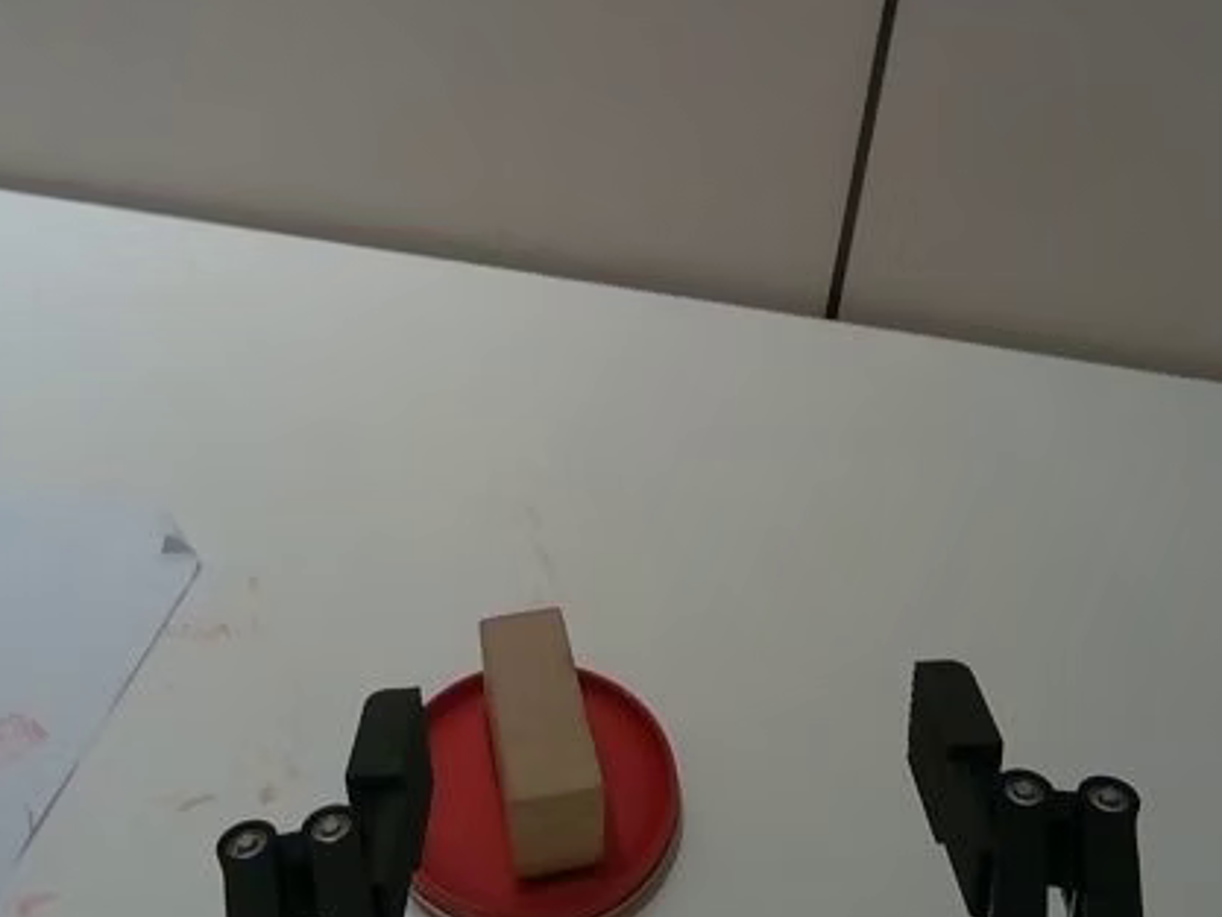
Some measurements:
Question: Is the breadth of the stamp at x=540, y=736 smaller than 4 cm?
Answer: yes

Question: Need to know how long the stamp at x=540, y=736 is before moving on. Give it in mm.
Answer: roughly 53 mm

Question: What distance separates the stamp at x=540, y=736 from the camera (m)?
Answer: roughly 0.228 m

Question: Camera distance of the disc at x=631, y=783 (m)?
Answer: roughly 0.261 m

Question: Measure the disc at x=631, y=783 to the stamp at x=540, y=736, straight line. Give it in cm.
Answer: roughly 4.2 cm

